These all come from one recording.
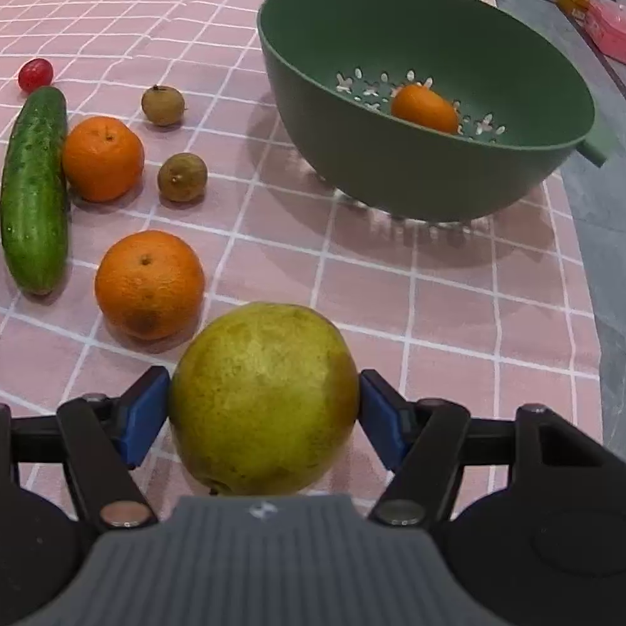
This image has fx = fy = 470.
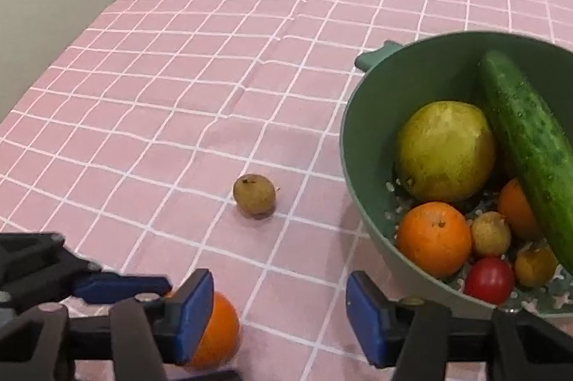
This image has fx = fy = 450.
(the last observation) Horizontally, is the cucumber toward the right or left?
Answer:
right
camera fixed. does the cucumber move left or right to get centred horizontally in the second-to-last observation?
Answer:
right
